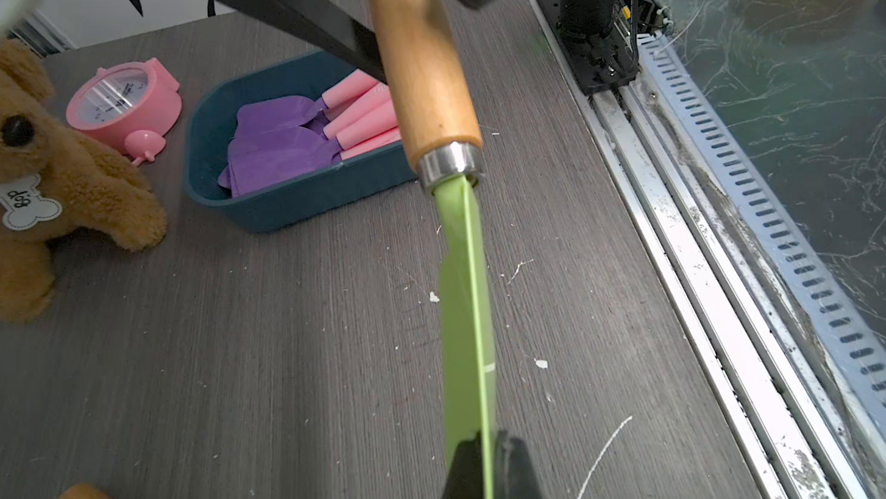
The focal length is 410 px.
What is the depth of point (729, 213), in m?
0.36
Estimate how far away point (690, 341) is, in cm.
31.3
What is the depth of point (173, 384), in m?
0.34
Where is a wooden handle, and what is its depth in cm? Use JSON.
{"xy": [412, 30], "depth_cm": 11.2}
